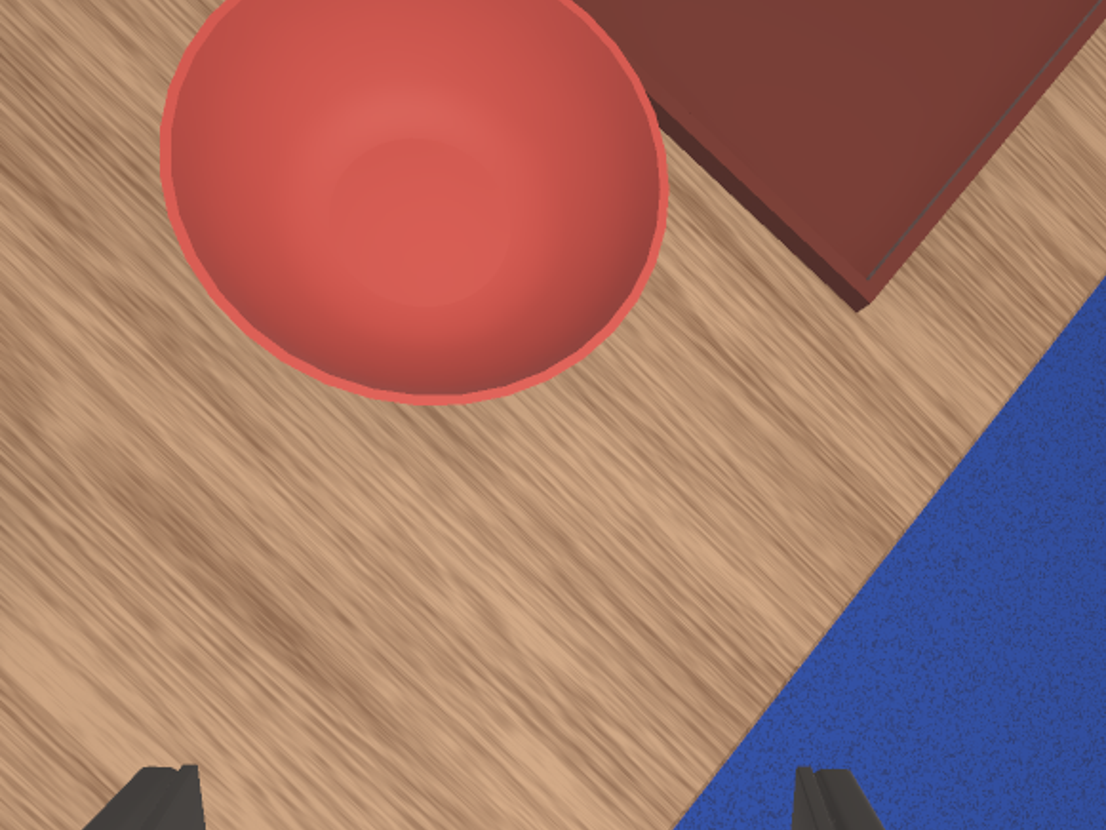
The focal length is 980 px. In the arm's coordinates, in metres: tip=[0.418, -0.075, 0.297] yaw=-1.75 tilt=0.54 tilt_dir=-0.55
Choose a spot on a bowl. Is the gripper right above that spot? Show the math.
Bowl: pixel (415, 183)
Spot straight below the gripper: (418, 697)
Error right in the image ≈ -0.008 m
Error up in the image ≈ 0.172 m
Image right, in the arm's axes = (cos(yaw), sin(yaw)) = (cos(-1.75), sin(-1.75)) = (-0.178, -0.984)
Image up, in the arm's axes = (-sin(yaw), cos(yaw)) = (0.984, -0.178)
Move = error right × image right + error up × image up = -0.008 × (-0.178, -0.984) + 0.172 × (0.984, -0.178) = (0.171, -0.023) m
New position = tip + move = (0.418, -0.075) + (0.171, -0.023) = (0.589, -0.098) m
Length of the move = √(0.171² + (-0.023)²) = 0.173 m
Lined up (within 0.02 m)? 0.173 ≥ 0.02, so no
